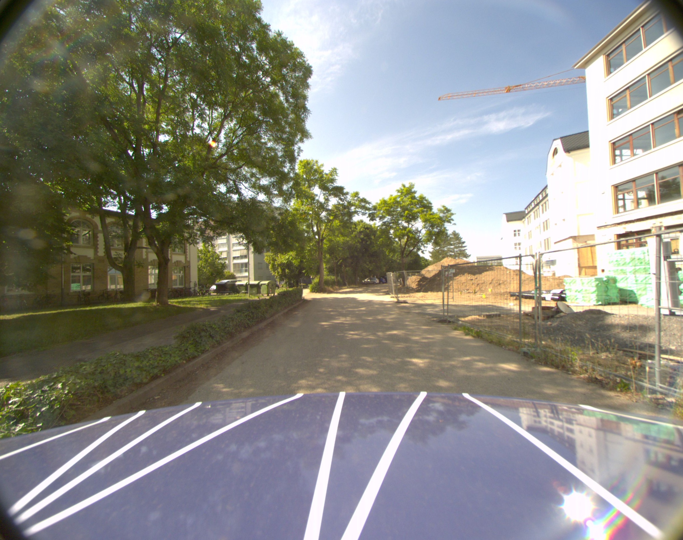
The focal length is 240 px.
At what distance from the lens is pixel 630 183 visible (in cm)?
1993

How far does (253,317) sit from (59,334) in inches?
220

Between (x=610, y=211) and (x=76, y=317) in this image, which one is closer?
(x=76, y=317)

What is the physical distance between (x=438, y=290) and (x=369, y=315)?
13632 mm

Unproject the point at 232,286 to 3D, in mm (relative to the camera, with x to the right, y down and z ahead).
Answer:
(-11169, 1372, 24179)

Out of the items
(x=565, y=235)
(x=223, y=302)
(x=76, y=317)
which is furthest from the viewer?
(x=565, y=235)

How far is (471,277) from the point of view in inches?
851

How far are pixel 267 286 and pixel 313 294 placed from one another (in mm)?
4963

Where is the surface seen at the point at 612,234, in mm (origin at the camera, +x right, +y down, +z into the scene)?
(23111, -3272, 20544)

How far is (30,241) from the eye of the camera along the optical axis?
8835 mm

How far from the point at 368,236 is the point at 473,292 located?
2067 cm

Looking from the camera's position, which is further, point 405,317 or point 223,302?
point 223,302

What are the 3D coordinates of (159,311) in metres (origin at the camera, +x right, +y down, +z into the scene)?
(-8.76, 1.82, 11.46)

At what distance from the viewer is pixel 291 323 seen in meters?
9.30

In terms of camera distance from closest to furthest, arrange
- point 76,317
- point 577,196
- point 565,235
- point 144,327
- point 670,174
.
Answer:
point 144,327, point 76,317, point 670,174, point 577,196, point 565,235

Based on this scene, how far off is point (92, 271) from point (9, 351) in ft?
62.6

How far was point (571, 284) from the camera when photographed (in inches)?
487

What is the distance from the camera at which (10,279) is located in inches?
325

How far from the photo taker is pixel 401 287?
2568 cm

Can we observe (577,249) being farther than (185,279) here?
Yes

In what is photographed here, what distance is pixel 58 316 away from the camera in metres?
11.1

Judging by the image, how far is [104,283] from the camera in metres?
19.8

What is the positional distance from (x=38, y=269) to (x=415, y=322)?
14.1m
